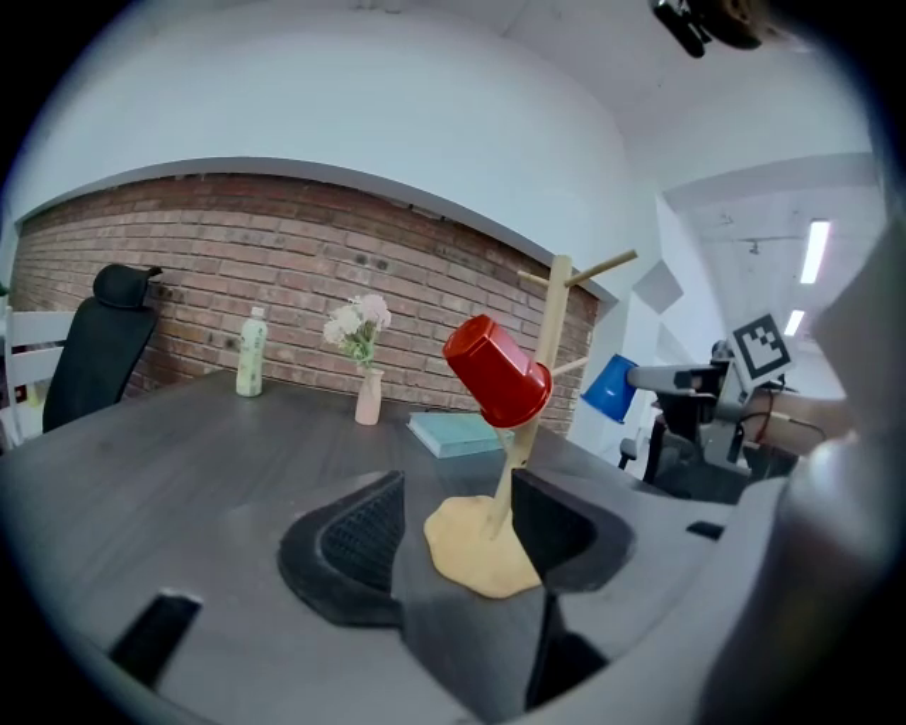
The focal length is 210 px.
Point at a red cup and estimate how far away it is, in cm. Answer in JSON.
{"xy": [511, 385], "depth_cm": 15.6}
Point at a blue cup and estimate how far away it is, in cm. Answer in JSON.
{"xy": [612, 397], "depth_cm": 22.4}
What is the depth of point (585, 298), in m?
0.975
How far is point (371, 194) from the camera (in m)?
0.597
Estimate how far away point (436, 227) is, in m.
0.693
